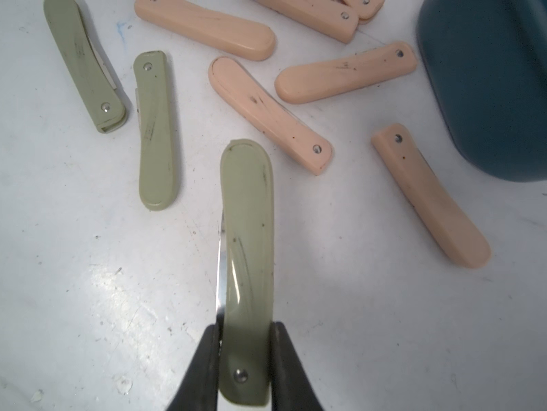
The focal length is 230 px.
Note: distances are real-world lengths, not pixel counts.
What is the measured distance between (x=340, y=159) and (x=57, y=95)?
0.197 m

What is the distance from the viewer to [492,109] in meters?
0.144

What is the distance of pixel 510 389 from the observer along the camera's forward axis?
16.1 centimetres

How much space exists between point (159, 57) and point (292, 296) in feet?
0.554

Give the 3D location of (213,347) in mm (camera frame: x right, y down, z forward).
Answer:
(-21, 45, 77)

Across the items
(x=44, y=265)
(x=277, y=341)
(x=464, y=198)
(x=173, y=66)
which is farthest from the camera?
(x=464, y=198)

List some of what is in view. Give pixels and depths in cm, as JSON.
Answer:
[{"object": "blue box", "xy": [512, 89], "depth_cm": 13.1}, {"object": "green knife", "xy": [246, 220], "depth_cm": 9.2}]

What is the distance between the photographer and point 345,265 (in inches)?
6.07

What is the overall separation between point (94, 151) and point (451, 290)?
247 mm

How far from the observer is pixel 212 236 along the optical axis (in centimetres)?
14.2

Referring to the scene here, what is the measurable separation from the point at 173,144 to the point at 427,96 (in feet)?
0.598

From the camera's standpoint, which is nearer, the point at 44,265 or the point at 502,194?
the point at 44,265

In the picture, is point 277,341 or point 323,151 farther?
point 323,151

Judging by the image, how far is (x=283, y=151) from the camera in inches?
6.21

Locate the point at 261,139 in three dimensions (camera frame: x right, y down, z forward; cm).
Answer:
(-0.9, -4.2, 15.7)

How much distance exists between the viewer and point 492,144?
151 mm

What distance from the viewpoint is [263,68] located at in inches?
6.45

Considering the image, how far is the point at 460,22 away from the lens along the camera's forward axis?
147 mm
